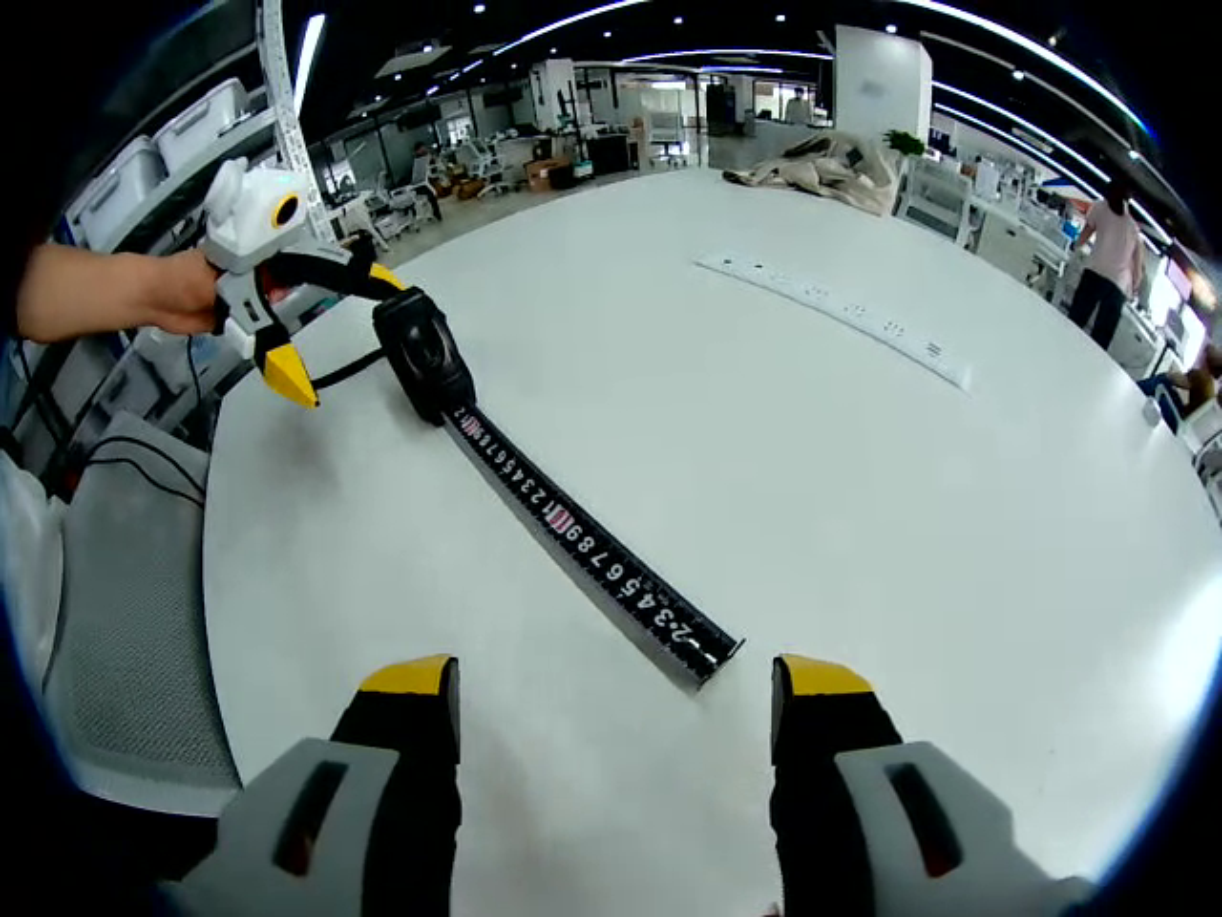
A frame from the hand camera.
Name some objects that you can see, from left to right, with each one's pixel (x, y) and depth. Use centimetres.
office chair: [419, 190]; 325.0 cm
office chair: [480, 159]; 364.4 cm
cardboard box: [537, 172]; 353.5 cm
office chair: [665, 130]; 390.3 cm
beige cloth: [837, 165]; 63.1 cm
white power strip: [890, 331]; 29.1 cm

